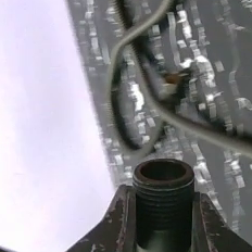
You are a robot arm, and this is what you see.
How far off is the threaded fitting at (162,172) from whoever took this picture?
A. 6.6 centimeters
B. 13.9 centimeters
B
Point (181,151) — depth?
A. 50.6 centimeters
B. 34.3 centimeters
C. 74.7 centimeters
A
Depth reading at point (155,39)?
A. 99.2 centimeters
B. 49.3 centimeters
B
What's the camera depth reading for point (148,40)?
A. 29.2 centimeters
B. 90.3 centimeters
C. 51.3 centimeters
C
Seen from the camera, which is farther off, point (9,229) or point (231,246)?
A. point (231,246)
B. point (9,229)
B
